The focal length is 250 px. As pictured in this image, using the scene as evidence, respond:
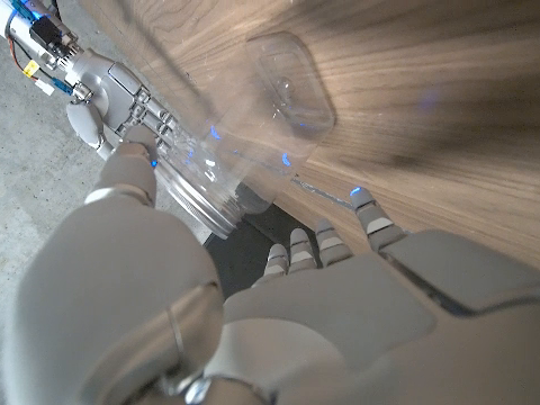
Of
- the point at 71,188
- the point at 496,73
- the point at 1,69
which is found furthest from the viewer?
the point at 71,188

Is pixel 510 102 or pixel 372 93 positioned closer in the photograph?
pixel 510 102

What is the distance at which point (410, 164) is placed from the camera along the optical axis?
0.615 feet

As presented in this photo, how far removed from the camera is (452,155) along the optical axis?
0.154 m

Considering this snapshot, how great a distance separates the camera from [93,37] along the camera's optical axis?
0.776 meters

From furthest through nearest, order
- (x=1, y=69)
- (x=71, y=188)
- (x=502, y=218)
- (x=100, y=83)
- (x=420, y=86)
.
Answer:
1. (x=71, y=188)
2. (x=1, y=69)
3. (x=100, y=83)
4. (x=502, y=218)
5. (x=420, y=86)

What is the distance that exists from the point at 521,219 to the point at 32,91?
1.085m

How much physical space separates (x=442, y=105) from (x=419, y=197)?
9.3 cm

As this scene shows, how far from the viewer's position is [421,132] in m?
0.158

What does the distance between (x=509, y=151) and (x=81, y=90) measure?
463 millimetres

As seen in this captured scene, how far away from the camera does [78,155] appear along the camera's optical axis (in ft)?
2.695

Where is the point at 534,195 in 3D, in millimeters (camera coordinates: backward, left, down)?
(-137, -131, -3)

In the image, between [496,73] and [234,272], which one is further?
[234,272]

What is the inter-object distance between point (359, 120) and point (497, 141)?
0.260 feet

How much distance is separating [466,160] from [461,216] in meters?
0.059

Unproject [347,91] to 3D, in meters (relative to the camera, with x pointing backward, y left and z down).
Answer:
(-0.176, -0.051, -0.068)

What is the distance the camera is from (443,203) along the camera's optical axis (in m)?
0.194

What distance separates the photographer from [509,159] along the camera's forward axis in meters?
0.132

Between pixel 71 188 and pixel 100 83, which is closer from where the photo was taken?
pixel 100 83

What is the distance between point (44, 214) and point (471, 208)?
3.659ft

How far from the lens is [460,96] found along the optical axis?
4.92 inches

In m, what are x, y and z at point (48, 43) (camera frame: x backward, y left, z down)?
(-0.308, 0.288, -0.190)

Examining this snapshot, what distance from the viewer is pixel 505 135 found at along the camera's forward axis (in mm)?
125
